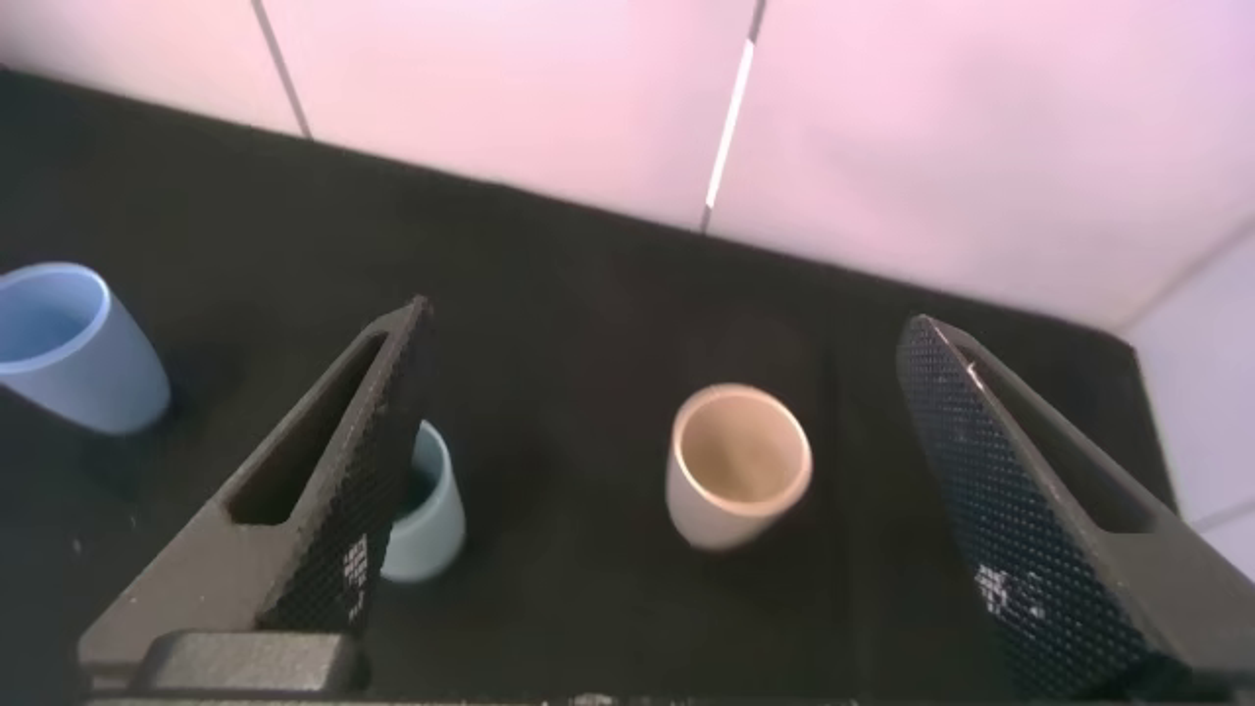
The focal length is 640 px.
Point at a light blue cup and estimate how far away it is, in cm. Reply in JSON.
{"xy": [81, 363], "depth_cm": 37.3}
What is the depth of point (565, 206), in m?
0.609
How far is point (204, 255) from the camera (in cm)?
54.0
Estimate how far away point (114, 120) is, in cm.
62.8
